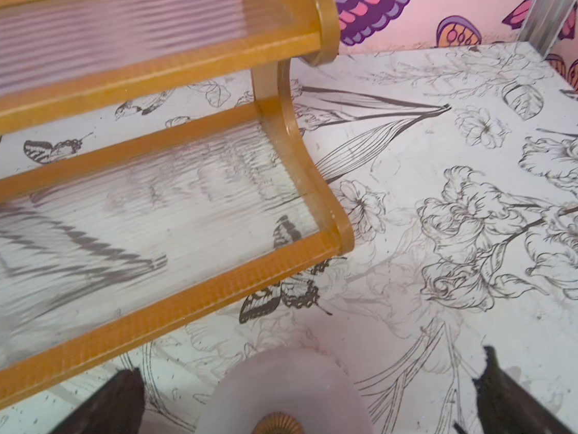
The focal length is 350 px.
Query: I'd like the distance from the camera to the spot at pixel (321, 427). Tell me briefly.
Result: Estimated at 5.5 in.
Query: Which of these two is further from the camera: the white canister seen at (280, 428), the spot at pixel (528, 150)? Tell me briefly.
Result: That would be the spot at pixel (528, 150).
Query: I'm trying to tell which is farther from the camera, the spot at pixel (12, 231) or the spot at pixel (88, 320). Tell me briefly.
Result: That would be the spot at pixel (12, 231).
